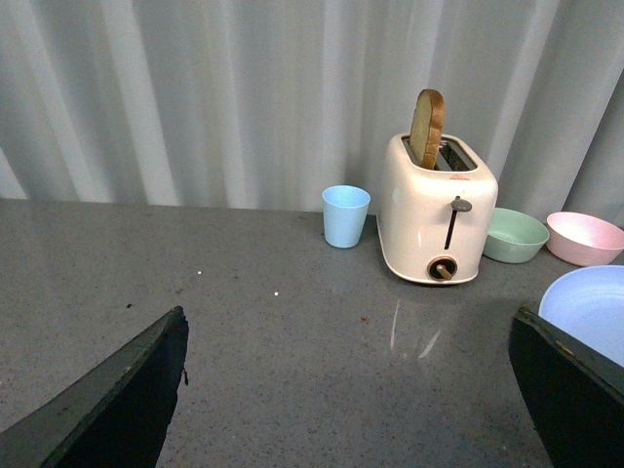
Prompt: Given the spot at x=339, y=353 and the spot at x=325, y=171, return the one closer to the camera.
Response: the spot at x=339, y=353

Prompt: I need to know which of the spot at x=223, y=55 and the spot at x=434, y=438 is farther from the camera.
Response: the spot at x=223, y=55

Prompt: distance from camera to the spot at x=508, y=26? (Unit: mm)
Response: 578 mm

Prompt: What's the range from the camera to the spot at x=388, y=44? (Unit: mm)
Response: 603 mm

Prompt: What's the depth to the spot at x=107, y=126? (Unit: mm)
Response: 696 mm

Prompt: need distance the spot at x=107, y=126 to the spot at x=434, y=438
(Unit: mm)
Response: 704 mm

